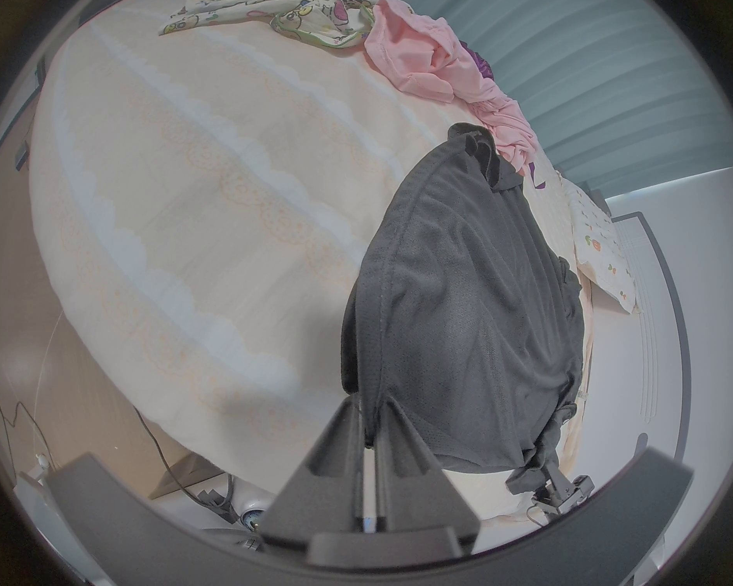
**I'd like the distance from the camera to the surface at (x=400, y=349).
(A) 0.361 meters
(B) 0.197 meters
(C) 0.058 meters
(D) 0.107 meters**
(D)

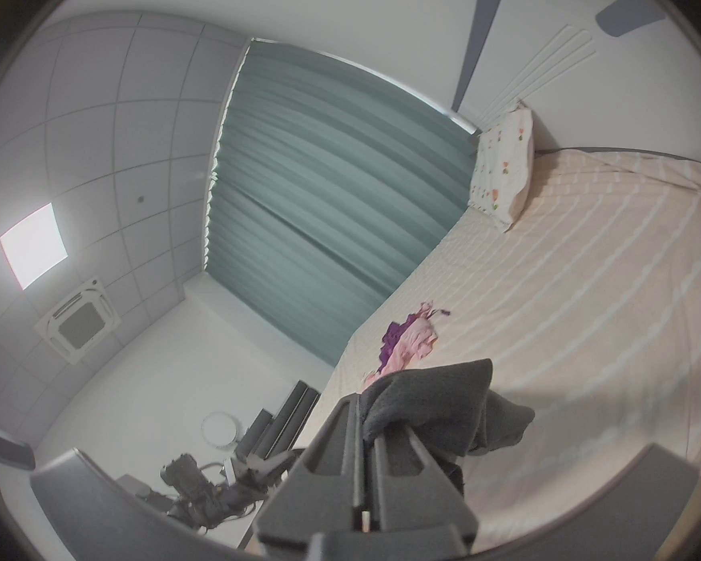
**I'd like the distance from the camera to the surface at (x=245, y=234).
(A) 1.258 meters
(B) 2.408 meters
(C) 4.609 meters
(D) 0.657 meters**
(B)

